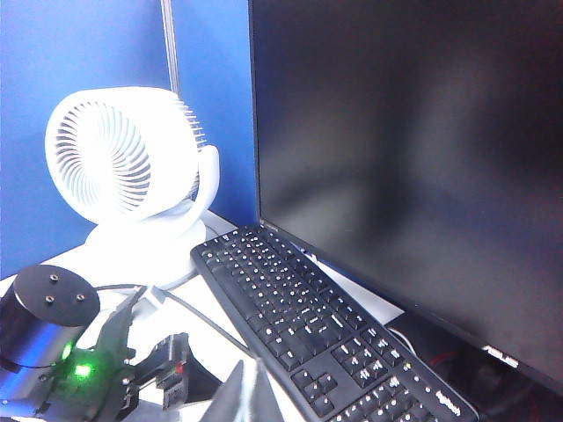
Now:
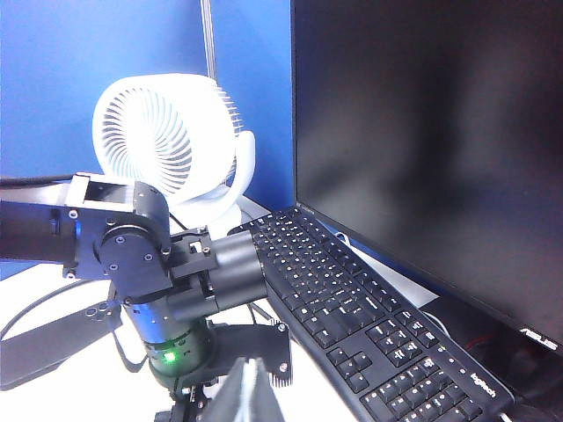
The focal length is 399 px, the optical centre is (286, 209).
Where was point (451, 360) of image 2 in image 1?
[416, 378]
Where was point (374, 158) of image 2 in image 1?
[335, 175]
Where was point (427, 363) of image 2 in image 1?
[392, 383]
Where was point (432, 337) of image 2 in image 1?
[397, 355]
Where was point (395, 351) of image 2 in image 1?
[360, 371]
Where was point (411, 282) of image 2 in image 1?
[376, 297]
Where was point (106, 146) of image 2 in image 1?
[60, 161]
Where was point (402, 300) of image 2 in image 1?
[367, 317]
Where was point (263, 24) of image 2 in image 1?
[226, 38]
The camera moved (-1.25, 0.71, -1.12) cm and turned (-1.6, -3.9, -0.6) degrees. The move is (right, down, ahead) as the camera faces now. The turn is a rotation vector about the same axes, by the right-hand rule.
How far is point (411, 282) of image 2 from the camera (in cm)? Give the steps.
Match in image 1: (376, 297)
Lens distortion: small
Corrected for the turn = (376, 297) rotated by (1.6, 3.9, 0.6) degrees = (404, 288)
Parallax in x = 404 − 411 = -7 px, too small to triangulate
Depth ≈ 59.9 cm
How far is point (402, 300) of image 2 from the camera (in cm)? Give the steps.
Match in image 1: (367, 317)
Lens distortion: small
Corrected for the turn = (367, 317) rotated by (1.6, 3.9, 0.6) degrees = (394, 308)
Parallax in x = 394 − 402 = -8 px, too small to triangulate
Depth ≈ 52.4 cm
